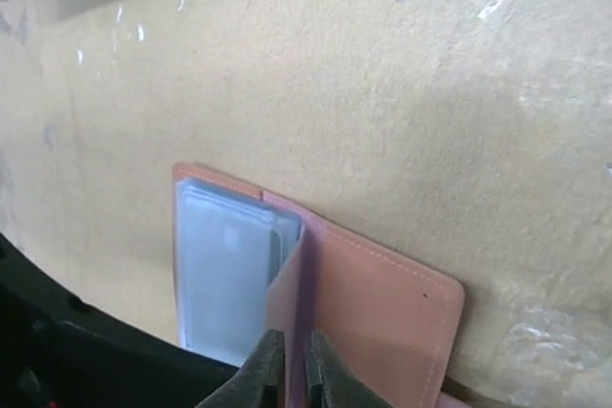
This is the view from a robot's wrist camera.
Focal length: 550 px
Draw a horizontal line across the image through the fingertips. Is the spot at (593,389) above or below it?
Below
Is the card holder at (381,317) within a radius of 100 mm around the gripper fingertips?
Yes
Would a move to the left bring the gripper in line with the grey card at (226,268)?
Yes
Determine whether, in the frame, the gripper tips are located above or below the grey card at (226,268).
Below
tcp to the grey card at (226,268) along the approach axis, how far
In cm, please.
7.2
